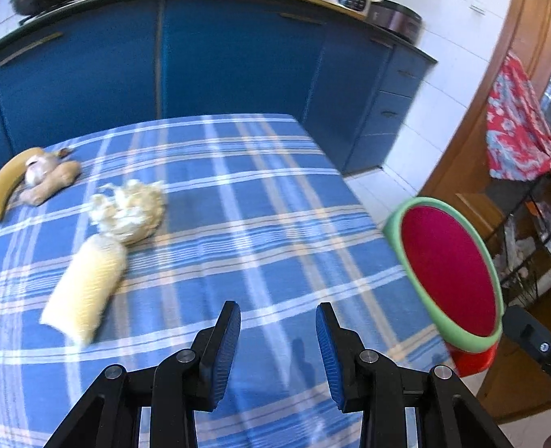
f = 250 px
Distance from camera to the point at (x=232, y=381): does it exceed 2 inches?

yes

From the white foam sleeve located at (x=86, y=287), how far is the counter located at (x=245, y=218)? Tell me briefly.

approx 5.9 inches

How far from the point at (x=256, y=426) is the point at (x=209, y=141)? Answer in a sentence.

I get 12.4 inches.

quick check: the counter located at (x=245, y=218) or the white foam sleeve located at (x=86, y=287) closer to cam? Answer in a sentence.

The white foam sleeve is closer to the camera.

